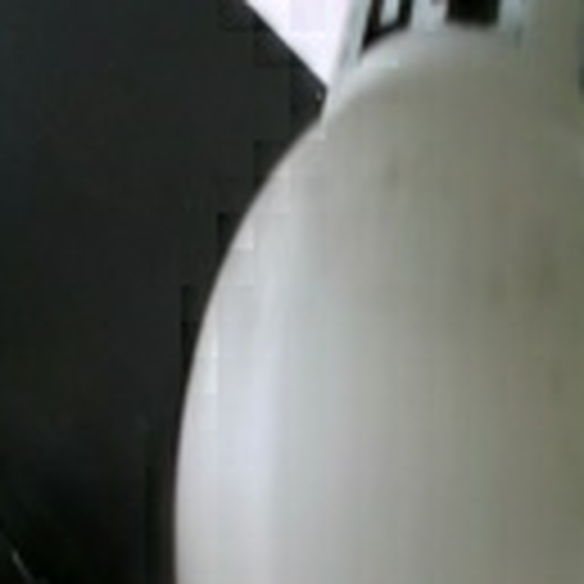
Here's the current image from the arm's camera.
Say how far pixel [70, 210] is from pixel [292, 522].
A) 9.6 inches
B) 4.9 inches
A
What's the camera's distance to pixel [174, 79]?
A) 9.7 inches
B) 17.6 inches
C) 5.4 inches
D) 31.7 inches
A
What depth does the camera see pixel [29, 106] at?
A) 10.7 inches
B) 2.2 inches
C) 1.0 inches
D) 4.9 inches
A
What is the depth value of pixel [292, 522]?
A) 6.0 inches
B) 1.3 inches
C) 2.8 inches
C
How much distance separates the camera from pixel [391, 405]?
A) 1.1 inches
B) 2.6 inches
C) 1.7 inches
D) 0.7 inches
B
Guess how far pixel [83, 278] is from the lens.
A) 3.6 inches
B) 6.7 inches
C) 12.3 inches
C
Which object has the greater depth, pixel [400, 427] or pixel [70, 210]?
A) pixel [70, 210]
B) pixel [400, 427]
A
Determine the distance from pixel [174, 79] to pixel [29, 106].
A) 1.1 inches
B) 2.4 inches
B
